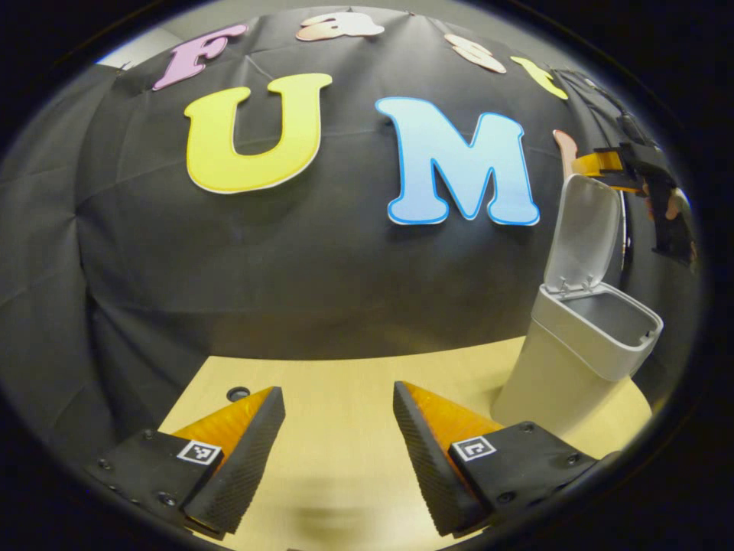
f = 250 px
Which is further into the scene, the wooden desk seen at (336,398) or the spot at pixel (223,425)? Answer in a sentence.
Given the wooden desk seen at (336,398) and the spot at pixel (223,425), the farther one from the lens is the wooden desk seen at (336,398).
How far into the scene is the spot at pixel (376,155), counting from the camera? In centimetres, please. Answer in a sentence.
The spot at pixel (376,155) appears at a camera distance of 43.0cm.
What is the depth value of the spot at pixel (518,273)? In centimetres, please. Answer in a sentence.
In camera coordinates, the spot at pixel (518,273) has a depth of 54.9cm.
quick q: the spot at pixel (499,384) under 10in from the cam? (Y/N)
N
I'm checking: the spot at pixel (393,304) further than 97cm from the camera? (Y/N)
N
